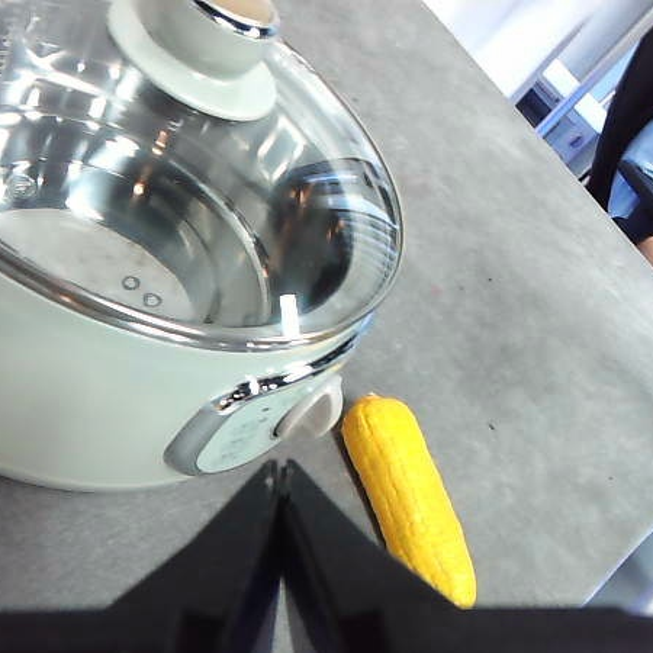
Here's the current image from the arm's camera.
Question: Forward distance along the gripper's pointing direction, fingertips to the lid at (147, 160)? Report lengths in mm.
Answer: 288mm

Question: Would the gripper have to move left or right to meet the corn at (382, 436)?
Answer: right

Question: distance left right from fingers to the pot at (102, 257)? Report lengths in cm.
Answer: left 10.4cm

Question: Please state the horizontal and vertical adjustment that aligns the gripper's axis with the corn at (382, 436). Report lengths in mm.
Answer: right 61mm, down 113mm

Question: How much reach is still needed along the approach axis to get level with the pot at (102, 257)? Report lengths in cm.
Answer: 26.6cm

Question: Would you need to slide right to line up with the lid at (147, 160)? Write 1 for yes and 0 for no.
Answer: 0

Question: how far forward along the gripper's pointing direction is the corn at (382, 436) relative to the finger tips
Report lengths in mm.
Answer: 232mm

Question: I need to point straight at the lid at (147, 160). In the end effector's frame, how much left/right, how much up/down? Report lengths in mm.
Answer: left 78mm, up 40mm

